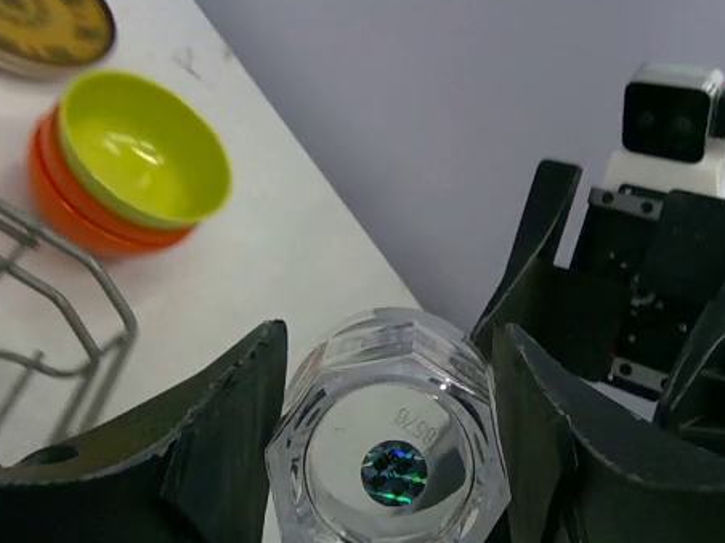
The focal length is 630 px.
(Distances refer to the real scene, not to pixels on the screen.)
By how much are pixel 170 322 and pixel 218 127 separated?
24.3 centimetres

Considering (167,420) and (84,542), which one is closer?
(84,542)

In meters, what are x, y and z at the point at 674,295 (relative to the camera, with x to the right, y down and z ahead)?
(0.141, 0.011, 0.271)

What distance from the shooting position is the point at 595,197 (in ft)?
1.00

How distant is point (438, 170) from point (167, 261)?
0.35 m

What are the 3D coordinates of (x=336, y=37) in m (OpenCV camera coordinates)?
(-0.029, -0.265, 0.709)

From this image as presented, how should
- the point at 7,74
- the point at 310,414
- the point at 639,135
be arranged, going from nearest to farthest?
the point at 310,414
the point at 639,135
the point at 7,74

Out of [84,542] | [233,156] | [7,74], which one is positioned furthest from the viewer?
[233,156]

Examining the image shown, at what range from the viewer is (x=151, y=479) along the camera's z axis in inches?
3.04

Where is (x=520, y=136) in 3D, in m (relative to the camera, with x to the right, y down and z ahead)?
(0.172, -0.147, 0.668)

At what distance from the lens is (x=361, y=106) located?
2.376ft

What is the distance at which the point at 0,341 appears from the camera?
1.192ft

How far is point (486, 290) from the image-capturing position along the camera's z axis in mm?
742

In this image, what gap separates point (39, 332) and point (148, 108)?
160 millimetres

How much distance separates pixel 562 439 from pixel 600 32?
2.040ft

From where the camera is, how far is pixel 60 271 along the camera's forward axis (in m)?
0.41

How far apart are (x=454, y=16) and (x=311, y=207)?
253 millimetres

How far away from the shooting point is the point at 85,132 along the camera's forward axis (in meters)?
0.41

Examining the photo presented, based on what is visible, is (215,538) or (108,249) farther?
(108,249)

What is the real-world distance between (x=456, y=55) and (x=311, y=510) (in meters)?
0.61

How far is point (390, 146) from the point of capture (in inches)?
28.61

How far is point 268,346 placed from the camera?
0.13 meters

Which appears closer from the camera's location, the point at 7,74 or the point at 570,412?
the point at 570,412
